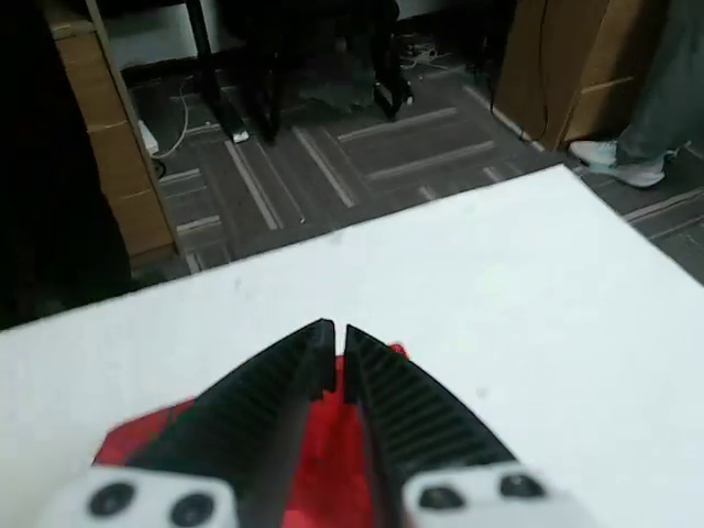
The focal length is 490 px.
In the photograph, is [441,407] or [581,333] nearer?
[441,407]

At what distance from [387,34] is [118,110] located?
99.1 cm

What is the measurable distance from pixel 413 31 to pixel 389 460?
2.32 metres

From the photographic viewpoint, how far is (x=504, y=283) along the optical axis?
1.127 ft

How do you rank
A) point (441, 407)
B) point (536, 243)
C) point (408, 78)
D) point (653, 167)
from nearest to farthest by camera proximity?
1. point (441, 407)
2. point (536, 243)
3. point (653, 167)
4. point (408, 78)

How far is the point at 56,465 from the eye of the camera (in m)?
0.27

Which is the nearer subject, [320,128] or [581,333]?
[581,333]

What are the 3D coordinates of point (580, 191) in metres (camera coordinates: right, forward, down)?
(0.175, 0.402, -0.059)

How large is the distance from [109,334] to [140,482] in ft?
0.91

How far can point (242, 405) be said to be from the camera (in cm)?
10.0

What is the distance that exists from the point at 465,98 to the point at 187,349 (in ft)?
5.57

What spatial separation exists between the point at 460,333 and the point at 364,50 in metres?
1.73

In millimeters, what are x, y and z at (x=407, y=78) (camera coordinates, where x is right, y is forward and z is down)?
(166, 1882, -704)

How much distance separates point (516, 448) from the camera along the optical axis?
0.893 feet

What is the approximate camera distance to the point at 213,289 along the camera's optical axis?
342mm

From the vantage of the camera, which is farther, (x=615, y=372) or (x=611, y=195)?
(x=611, y=195)

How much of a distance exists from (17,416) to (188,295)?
117 mm

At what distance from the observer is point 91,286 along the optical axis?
0.80 metres

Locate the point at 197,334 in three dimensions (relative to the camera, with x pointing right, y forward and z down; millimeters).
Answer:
(-107, 319, 45)

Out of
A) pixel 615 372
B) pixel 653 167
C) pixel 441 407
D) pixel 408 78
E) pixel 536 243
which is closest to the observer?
pixel 441 407

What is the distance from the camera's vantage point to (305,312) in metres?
0.33

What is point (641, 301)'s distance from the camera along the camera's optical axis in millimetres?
333

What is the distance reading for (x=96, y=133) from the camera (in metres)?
1.04
